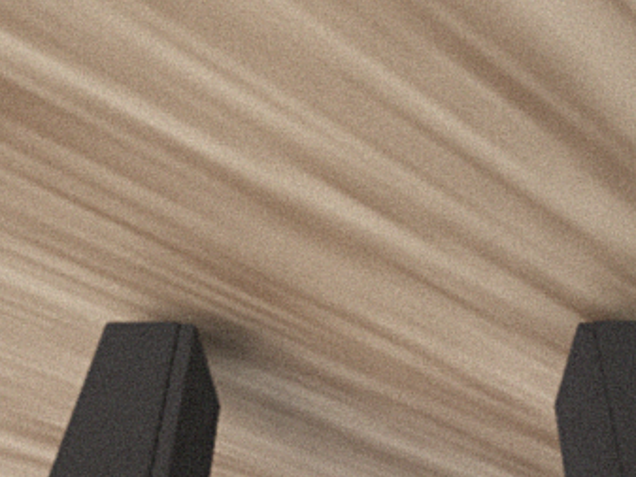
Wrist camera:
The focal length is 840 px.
how far ahead along the gripper direction is the spot at column 100, row 268
In cm, please.
Answer: 0.5cm.
Is the gripper pointing at the spot at column 100, row 268 tightly enough, meaning within 2cm? (yes/no)
Answer: No.
